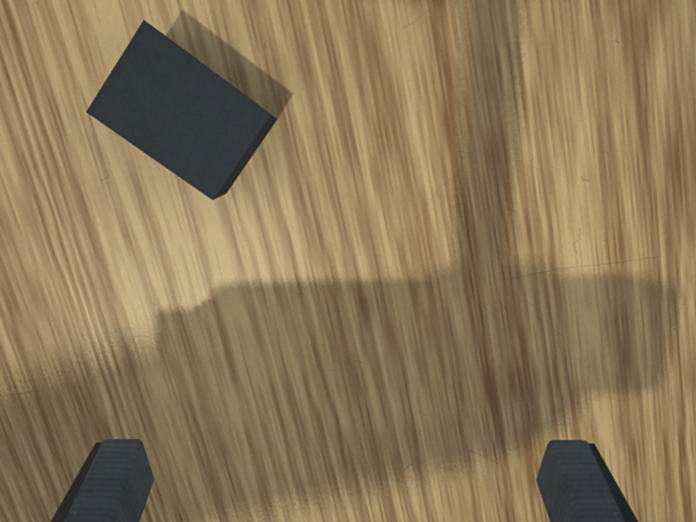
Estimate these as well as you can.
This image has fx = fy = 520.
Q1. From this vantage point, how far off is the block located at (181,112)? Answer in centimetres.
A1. approximately 12.6 centimetres

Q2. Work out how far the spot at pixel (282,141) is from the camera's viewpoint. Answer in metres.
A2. approximately 0.147 metres

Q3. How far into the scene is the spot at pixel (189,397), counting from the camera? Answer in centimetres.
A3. approximately 16.2 centimetres

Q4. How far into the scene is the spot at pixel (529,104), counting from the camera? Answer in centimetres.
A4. approximately 14.9 centimetres

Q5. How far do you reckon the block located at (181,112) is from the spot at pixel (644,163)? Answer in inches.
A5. approximately 5.1 inches

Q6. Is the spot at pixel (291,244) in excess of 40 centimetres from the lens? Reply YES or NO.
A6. NO

